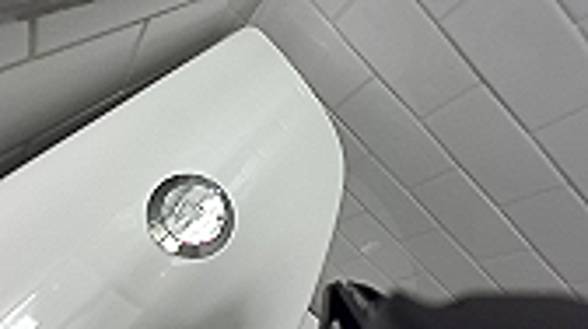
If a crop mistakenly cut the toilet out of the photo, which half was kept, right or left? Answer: Right.
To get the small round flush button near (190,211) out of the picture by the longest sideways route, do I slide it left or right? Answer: Right.
